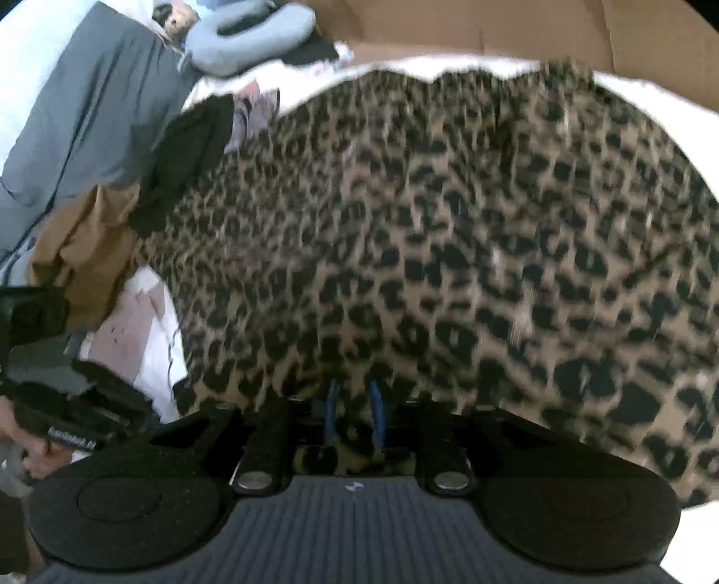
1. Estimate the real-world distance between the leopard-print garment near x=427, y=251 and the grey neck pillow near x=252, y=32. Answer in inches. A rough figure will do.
~24 in
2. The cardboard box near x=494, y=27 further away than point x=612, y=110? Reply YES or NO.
YES
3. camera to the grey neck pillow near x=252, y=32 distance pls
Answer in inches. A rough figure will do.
~18 in
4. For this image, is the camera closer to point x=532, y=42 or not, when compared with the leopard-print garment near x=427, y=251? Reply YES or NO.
NO
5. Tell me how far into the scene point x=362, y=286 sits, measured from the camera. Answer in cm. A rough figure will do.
~22 cm
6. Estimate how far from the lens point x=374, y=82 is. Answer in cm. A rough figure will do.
~35 cm
